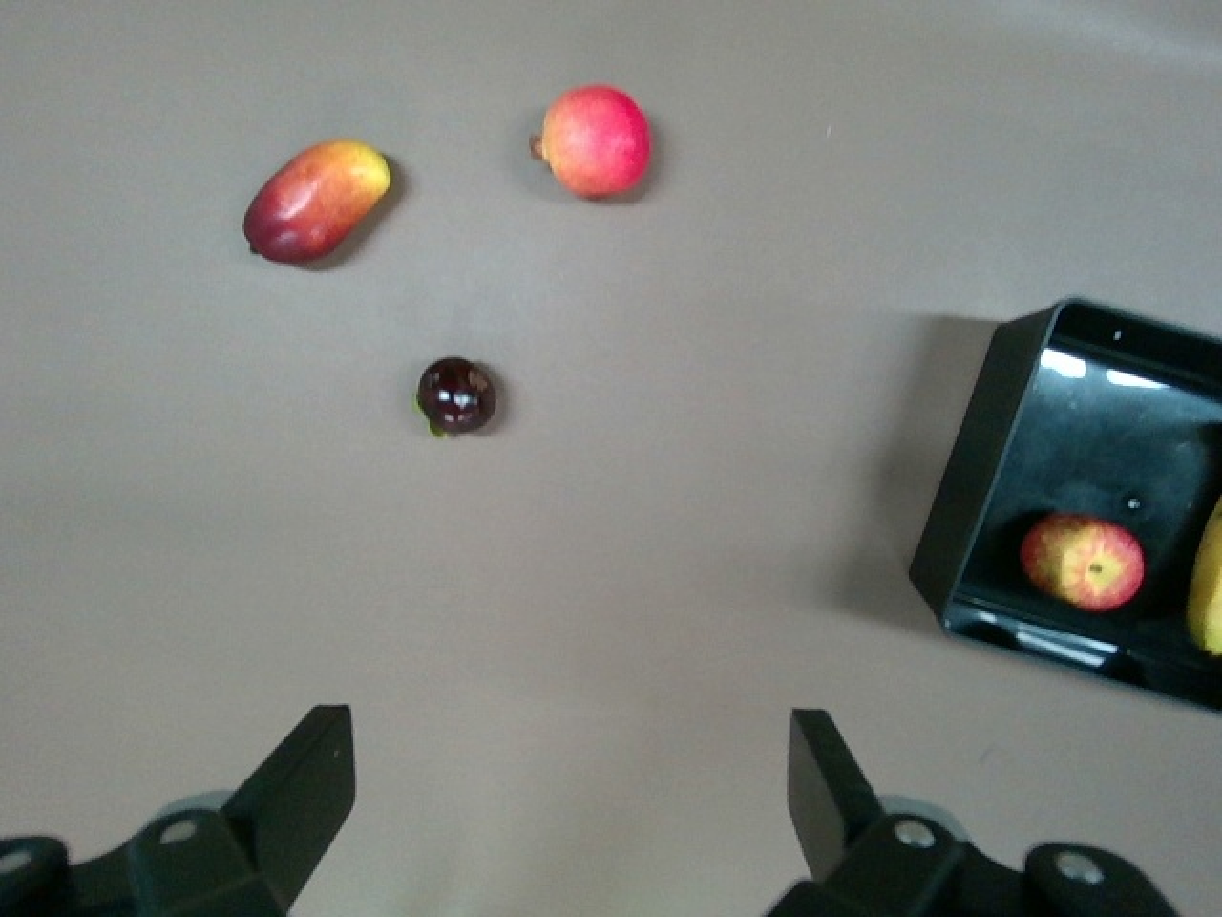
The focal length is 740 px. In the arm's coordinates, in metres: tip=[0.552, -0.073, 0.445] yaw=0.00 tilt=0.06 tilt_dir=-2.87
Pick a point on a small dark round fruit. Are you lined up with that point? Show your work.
Small dark round fruit: at (455, 396)
Where the gripper would land: (638, 484)
Error right in the picture: about -0.134 m
Error up in the picture: about 0.076 m
Picture right, in the arm's axes = (cos(yaw), sin(yaw)) = (cos(0.00), sin(0.00)) = (1.000, 0.000)
Picture up, in the arm's axes = (-sin(yaw), cos(yaw)) = (0.000, 1.000)
Move = error right * picture right + error up * picture up = -0.134 * (1.000, 0.000) + 0.076 * (0.000, 1.000) = (-0.134, 0.076) m
Target = tip + move = (0.552, -0.073) + (-0.134, 0.076) = (0.418, 0.003) m
Distance to move = sqrt((-0.134)^2 + 0.076^2) = 0.154 m
Lined up (within 0.02 m)? 0.154 >= 0.02, so no
